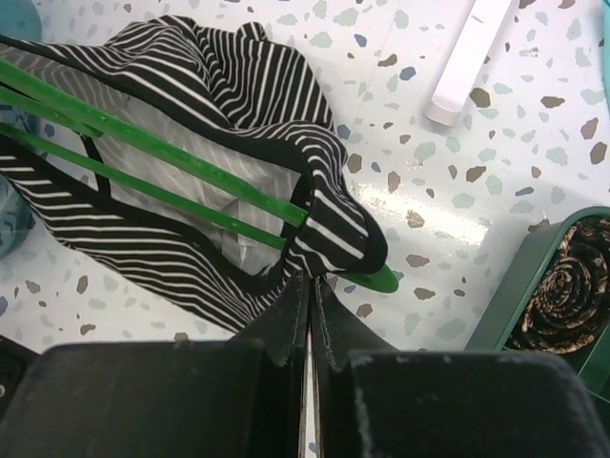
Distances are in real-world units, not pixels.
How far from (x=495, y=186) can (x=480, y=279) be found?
0.086 m

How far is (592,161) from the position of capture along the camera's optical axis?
0.330m

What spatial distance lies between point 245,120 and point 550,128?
275 mm

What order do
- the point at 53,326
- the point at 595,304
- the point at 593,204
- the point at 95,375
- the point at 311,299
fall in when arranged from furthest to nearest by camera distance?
the point at 53,326 > the point at 593,204 > the point at 595,304 > the point at 311,299 > the point at 95,375

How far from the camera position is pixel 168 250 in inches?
8.71

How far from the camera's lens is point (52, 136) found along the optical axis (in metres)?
0.410

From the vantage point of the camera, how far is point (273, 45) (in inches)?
13.15

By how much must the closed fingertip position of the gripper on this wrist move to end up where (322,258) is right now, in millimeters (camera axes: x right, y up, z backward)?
(5, 9, -1)

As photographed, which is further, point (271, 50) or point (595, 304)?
point (271, 50)

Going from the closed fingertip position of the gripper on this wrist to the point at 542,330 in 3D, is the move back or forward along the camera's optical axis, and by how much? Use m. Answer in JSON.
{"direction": "forward", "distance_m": 0.129}

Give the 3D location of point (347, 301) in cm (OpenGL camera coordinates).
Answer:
(3.3, -6.3, -35.8)

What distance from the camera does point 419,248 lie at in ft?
1.146

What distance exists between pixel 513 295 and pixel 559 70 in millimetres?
216

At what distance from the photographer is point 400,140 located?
13.99 inches

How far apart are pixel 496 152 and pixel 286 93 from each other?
198 millimetres

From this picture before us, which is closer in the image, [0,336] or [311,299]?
[311,299]

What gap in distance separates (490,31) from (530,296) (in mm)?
234

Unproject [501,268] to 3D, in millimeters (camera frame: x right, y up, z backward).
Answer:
(172, -31, -338)

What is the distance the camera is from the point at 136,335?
38.9 centimetres

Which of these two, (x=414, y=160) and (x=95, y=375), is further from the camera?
(x=414, y=160)

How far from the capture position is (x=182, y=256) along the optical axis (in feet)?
0.730

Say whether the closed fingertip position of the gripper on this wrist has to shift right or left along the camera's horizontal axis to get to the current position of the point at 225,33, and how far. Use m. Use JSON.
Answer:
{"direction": "left", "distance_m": 0.077}

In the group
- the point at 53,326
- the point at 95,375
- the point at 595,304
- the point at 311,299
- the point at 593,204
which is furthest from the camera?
the point at 53,326

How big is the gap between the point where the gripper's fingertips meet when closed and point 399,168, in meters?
0.236

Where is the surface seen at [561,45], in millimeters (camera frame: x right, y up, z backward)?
(227, 172, -337)

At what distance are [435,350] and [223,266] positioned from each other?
0.711ft

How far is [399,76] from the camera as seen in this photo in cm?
35.8
